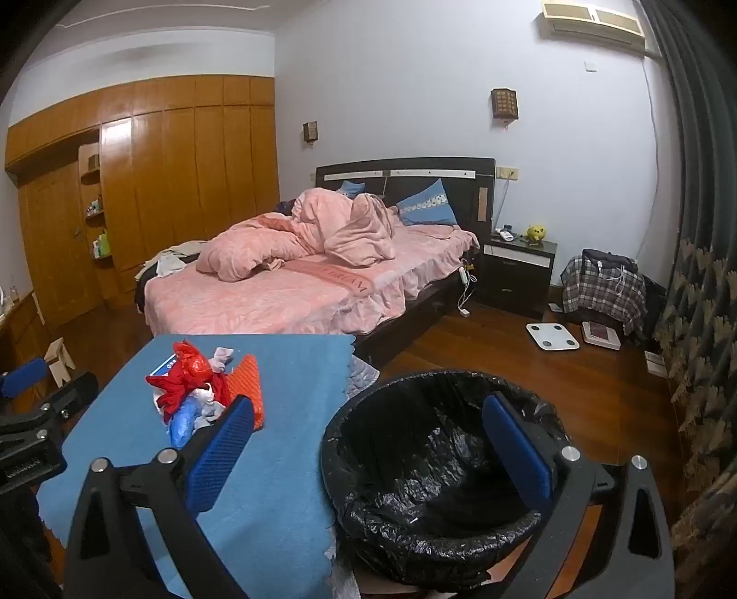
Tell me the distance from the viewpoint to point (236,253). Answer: ~111.9 cm.
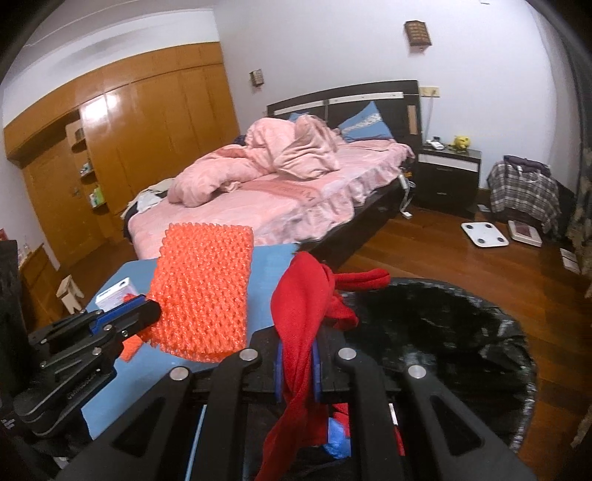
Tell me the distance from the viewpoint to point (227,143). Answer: ~324.7 cm.
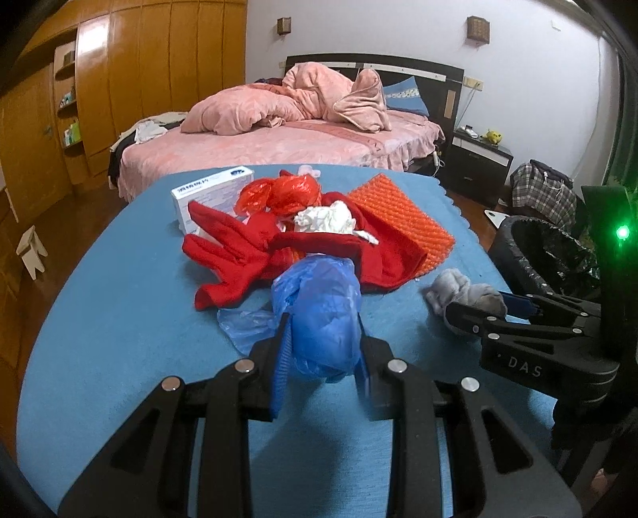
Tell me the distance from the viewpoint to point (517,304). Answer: ~15.4 cm.
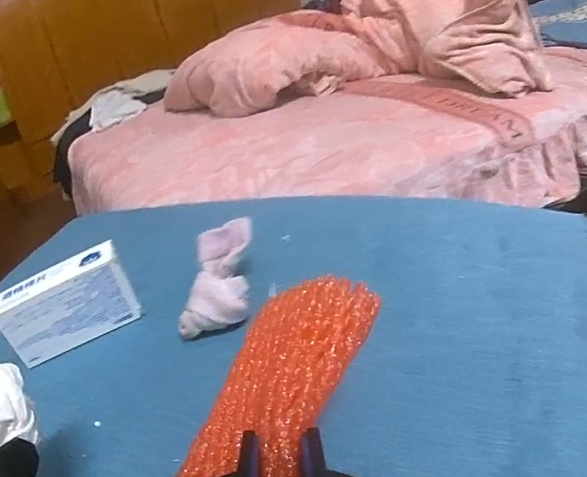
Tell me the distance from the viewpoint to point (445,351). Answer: ~22.5 cm.
